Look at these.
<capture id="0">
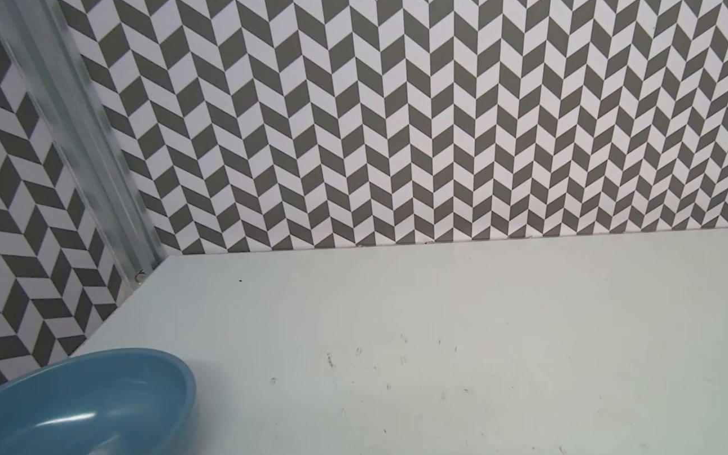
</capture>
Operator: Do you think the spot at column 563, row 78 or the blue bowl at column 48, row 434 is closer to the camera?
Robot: the blue bowl at column 48, row 434
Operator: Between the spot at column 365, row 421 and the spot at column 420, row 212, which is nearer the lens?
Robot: the spot at column 365, row 421
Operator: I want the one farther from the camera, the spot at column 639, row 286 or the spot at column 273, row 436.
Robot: the spot at column 639, row 286
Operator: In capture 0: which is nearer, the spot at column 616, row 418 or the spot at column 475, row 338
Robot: the spot at column 616, row 418
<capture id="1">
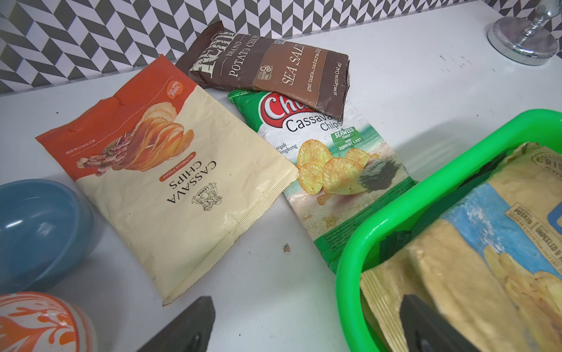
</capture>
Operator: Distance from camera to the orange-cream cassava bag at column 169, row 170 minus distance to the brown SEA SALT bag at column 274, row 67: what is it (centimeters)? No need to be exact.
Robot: -8 cm
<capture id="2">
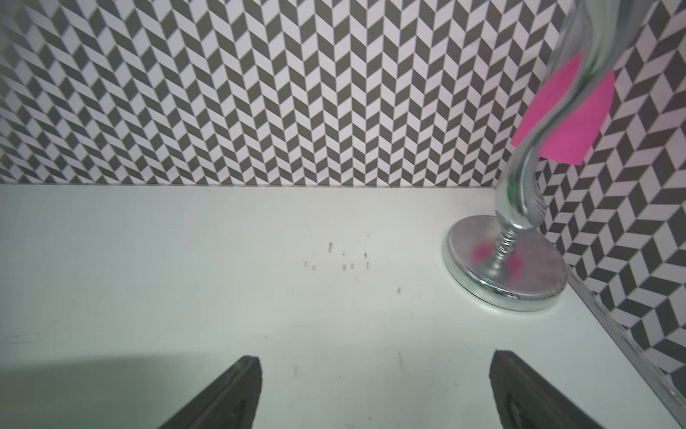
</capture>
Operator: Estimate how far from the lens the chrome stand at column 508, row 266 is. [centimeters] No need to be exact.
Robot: 30 cm
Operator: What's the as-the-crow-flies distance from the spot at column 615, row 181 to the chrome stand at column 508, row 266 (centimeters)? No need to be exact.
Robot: 15 cm
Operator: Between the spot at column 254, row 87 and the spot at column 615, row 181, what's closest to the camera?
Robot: the spot at column 615, row 181
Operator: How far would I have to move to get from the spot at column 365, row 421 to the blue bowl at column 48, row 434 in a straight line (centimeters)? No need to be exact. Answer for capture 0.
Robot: 18 cm
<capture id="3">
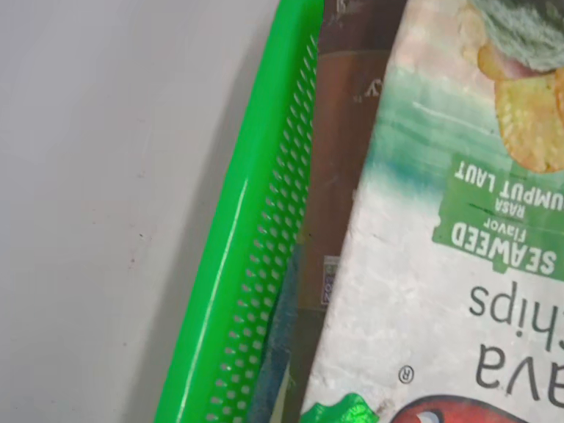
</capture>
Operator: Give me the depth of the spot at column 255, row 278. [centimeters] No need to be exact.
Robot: 25 cm
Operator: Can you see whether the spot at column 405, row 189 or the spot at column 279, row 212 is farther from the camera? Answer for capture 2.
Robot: the spot at column 405, row 189
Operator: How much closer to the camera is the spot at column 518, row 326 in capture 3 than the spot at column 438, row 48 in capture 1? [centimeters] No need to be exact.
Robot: 27 cm
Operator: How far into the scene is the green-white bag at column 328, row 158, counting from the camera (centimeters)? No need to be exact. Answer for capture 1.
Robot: 27 cm
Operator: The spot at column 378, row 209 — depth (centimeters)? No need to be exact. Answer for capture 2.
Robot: 42 cm
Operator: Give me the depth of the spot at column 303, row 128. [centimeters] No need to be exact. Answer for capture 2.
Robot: 42 cm
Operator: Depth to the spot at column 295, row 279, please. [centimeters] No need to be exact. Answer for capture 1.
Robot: 22 cm
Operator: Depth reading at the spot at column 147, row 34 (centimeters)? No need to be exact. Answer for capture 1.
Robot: 33 cm
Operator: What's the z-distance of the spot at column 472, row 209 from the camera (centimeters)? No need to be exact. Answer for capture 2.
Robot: 42 cm
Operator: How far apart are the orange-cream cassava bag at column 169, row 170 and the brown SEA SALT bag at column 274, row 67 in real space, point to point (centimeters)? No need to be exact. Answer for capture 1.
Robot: 21 cm
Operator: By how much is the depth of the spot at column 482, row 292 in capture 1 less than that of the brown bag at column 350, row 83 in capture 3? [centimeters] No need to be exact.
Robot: 7 cm
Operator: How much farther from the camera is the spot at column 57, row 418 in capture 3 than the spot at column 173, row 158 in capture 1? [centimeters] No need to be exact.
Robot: 10 cm
